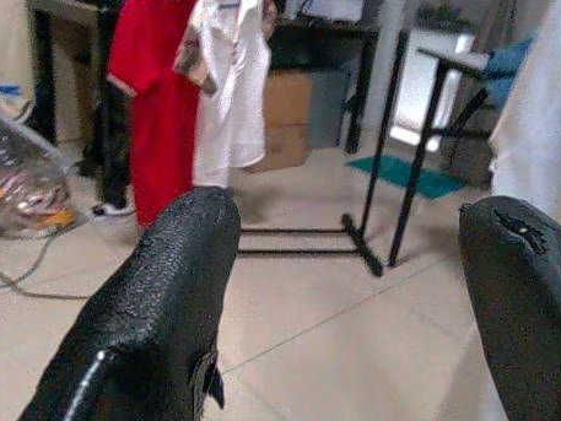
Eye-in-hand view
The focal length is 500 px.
1. Depth estimate for the spot at (199, 200), please.
about 0.09 metres
2. Depth of the spot at (53, 183) from the viewer?
about 1.57 metres
3. What is the Euclidean distance between the spot at (247, 150) and the spot at (214, 174)?
about 0.15 metres
4. What distance separates the spot at (243, 58) from the camera?
about 1.36 metres
5. please estimate depth for the spot at (247, 150)
about 1.51 metres
6. Compute the depth of the spot at (65, 206) in camera coordinates.
about 1.59 metres
